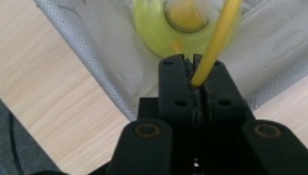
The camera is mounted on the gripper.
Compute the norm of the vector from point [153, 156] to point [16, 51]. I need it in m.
~0.317 metres.
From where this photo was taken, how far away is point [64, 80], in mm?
~342 millimetres.
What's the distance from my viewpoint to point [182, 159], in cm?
~8.7 centimetres.
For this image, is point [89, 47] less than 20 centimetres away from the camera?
Yes.
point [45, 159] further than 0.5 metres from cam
Yes.
